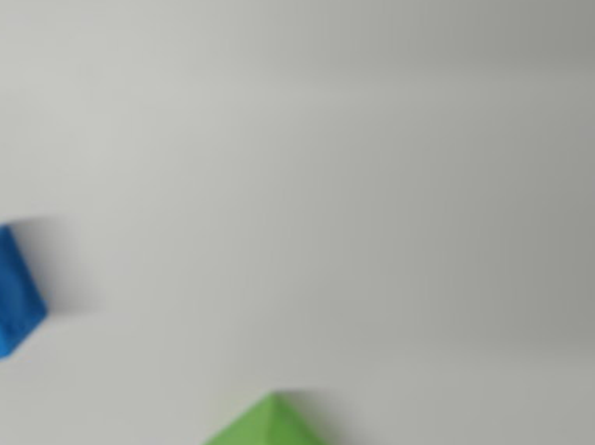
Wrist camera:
Q: Tell me the distance from the viewpoint to the point at [223, 296]. Give it in centimeters.
A: 41.5 cm
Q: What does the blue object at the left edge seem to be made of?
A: Possibly plastic, but it's too blurry to be sure
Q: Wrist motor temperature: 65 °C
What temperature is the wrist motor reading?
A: 65 °C
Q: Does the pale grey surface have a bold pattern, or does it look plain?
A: It looks plain, with only soft, blurry changes in shade.
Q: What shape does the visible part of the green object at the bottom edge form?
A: A pointed, triangular peak
Q: Camera-to-spot at [430, 111] range, in centimeters?
A: 38.6 cm
